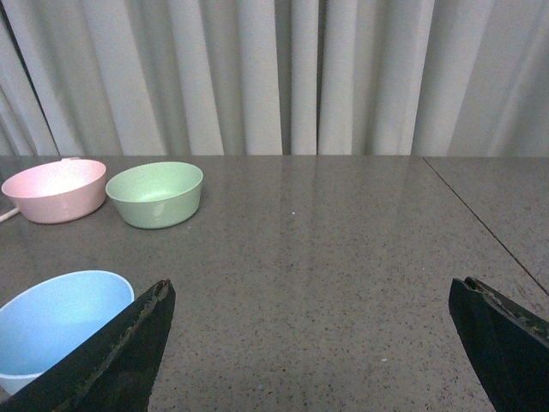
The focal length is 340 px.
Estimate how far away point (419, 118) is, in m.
0.607
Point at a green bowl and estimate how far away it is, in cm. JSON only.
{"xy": [168, 202], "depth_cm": 38.8}
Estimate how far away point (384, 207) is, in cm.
45.4
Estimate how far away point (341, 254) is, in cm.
36.6
